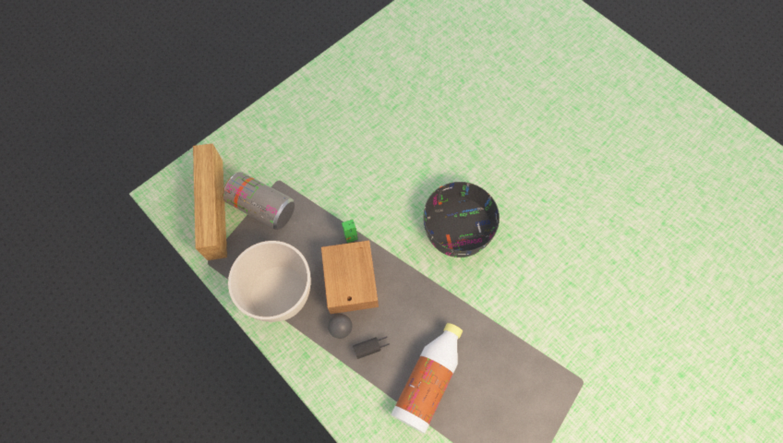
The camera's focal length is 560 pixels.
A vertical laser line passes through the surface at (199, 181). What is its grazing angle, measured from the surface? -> 90°
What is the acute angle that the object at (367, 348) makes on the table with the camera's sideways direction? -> 20°
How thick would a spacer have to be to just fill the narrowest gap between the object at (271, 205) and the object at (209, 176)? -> 0.007 metres
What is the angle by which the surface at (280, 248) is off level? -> 82°
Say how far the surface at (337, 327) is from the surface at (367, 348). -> 0.064 metres
